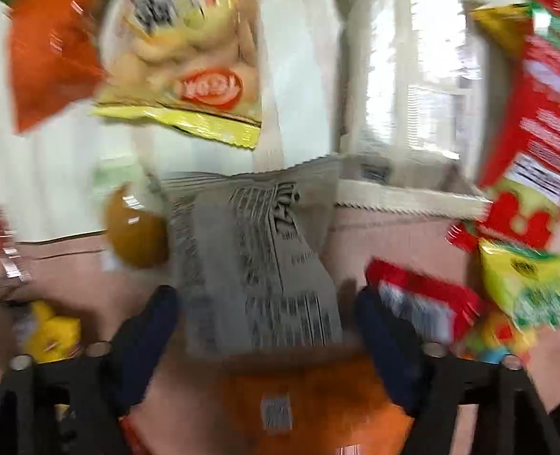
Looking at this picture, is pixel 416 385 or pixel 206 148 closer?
pixel 416 385

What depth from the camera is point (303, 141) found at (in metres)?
0.112

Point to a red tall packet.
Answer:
[547,118]

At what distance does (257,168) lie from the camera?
119 mm

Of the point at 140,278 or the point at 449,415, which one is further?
the point at 140,278

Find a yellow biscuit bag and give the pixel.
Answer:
(191, 46)

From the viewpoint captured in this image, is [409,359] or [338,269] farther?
[338,269]

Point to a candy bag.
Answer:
(524,290)

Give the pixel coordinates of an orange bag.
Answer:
(53, 37)

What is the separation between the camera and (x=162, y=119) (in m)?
0.114

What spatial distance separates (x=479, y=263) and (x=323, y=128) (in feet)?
0.313

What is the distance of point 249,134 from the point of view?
0.376 feet

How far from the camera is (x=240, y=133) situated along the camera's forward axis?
11.5 cm

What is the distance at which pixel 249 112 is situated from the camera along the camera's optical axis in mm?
111

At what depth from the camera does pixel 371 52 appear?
82 mm

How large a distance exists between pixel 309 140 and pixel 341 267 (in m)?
0.054

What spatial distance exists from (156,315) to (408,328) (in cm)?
8.4

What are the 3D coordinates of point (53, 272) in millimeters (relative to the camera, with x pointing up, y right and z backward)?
(-29, -133, -134)

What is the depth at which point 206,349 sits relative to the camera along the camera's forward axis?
0.382ft

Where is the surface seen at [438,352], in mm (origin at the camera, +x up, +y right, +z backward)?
(-38, 48, -73)

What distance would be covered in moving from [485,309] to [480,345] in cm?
1.8

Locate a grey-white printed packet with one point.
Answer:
[262, 260]

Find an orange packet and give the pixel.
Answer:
(315,416)
